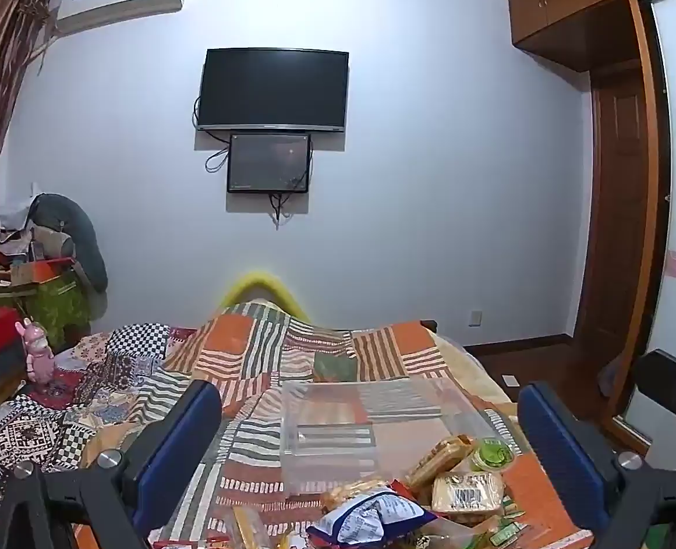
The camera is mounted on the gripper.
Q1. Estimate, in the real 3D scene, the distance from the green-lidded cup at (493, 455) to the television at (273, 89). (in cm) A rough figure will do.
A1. 172 centimetres.

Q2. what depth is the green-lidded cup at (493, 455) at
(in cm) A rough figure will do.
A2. 34 centimetres.

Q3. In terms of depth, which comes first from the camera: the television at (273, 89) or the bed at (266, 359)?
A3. The bed.

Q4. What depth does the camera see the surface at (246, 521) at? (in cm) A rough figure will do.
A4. 29 centimetres.

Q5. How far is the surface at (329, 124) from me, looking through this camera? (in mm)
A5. 1642 millimetres.

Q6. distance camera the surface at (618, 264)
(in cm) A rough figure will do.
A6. 174 centimetres.

